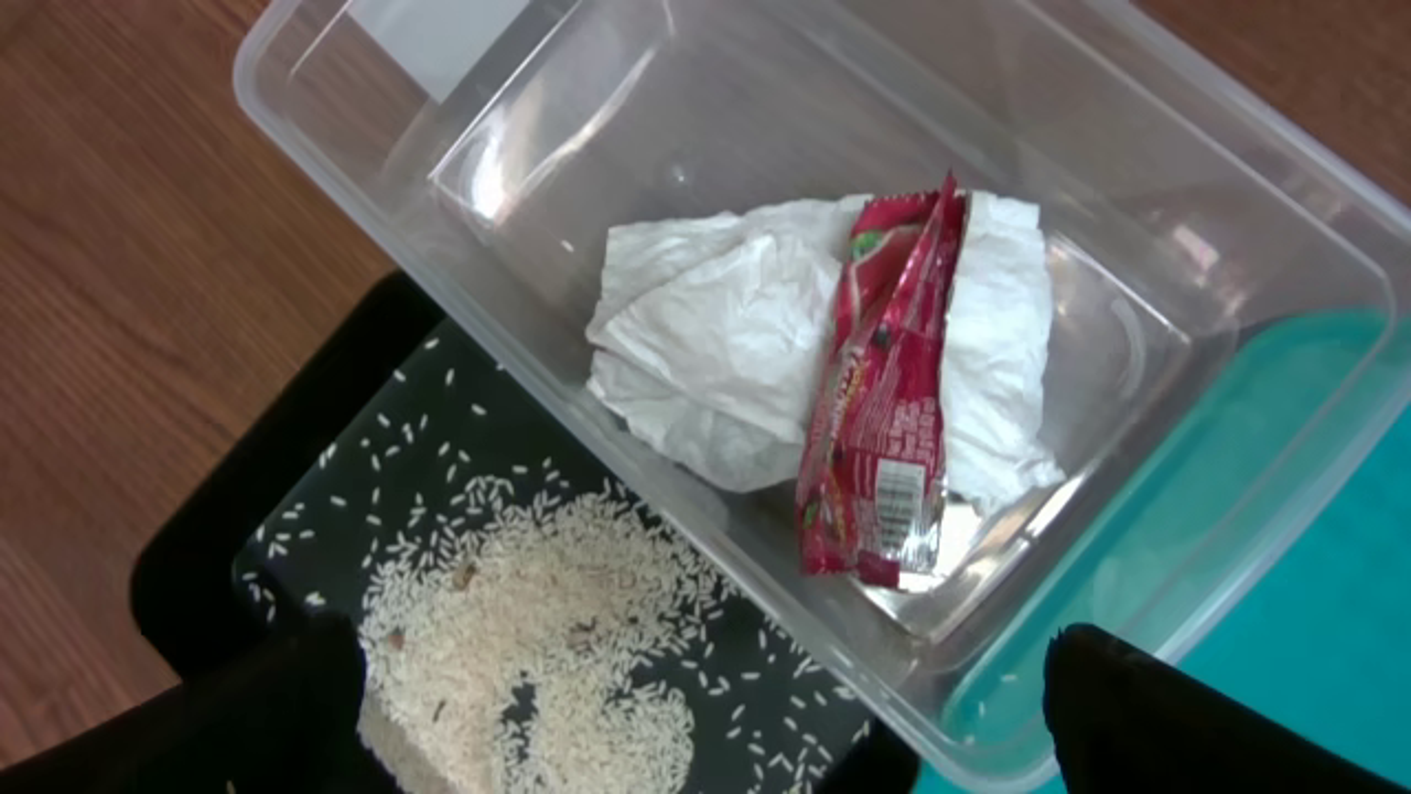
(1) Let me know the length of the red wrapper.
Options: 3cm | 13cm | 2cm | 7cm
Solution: 13cm
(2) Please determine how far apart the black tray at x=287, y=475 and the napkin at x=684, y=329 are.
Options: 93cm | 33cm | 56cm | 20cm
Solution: 20cm
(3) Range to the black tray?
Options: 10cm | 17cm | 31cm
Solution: 31cm
